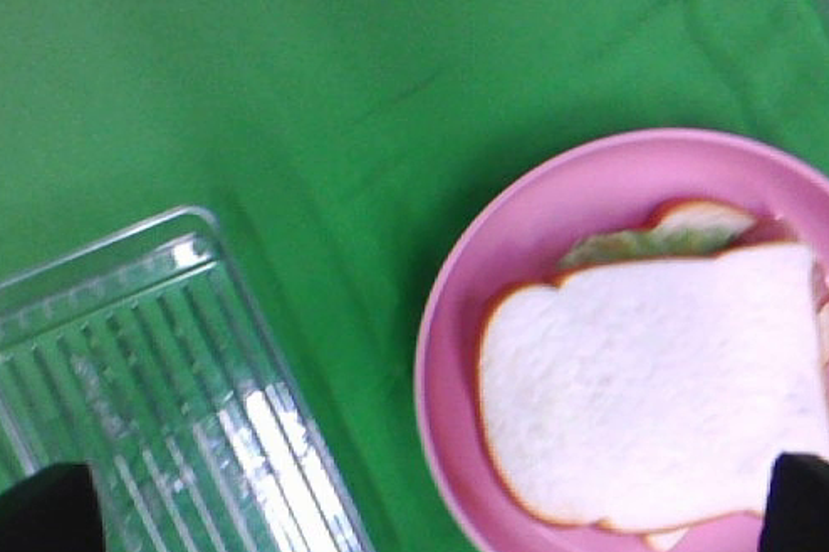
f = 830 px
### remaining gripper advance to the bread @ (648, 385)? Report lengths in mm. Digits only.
179

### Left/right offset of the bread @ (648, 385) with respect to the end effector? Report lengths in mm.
right 85

